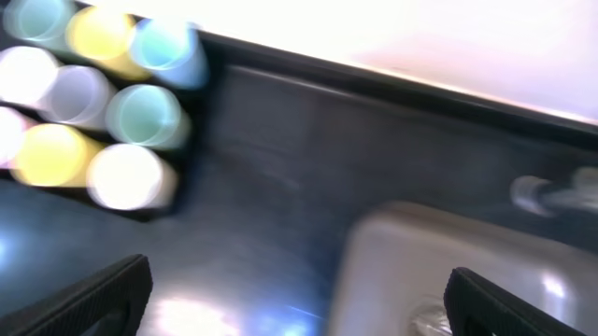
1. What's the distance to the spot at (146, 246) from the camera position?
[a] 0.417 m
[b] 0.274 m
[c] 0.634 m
a
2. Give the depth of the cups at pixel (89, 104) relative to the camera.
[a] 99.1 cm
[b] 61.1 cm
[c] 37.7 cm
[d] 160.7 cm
c
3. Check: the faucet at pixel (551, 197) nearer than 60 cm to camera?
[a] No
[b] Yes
b
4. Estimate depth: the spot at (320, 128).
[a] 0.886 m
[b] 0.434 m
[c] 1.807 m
b
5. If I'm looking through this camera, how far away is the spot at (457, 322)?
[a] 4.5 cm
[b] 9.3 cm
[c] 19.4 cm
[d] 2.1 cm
b
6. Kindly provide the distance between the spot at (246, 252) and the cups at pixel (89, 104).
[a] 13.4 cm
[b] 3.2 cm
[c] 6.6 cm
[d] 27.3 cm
d
